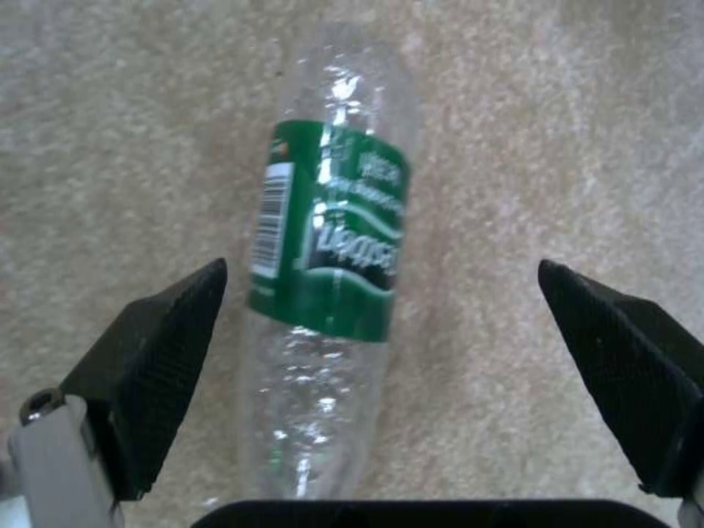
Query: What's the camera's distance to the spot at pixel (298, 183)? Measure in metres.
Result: Looks like 0.119 metres.
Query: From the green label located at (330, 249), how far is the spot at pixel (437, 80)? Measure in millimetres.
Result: Approximately 122 millimetres.
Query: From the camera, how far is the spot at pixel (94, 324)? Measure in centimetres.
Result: Approximately 13.5 centimetres.
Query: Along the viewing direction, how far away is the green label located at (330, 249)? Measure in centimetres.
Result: It's roughly 11.9 centimetres from the lens.
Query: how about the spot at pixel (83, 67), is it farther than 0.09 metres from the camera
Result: yep
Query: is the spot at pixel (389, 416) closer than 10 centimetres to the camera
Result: nope
